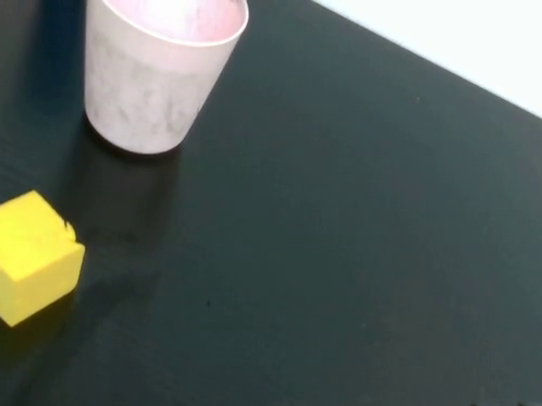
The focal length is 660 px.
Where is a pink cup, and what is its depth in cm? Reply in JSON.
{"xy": [158, 53], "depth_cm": 31.9}
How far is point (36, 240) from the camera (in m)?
0.283
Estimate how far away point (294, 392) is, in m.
0.330
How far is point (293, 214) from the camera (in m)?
0.399
